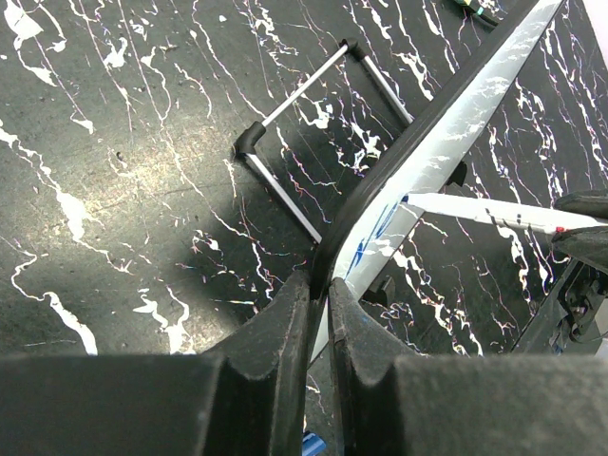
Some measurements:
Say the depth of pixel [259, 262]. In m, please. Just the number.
0.296
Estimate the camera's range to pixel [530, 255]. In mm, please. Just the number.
468
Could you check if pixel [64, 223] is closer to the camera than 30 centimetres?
yes
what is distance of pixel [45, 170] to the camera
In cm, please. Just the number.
23.6
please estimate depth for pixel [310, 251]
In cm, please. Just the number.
31.8
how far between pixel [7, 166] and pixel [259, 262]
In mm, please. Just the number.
157
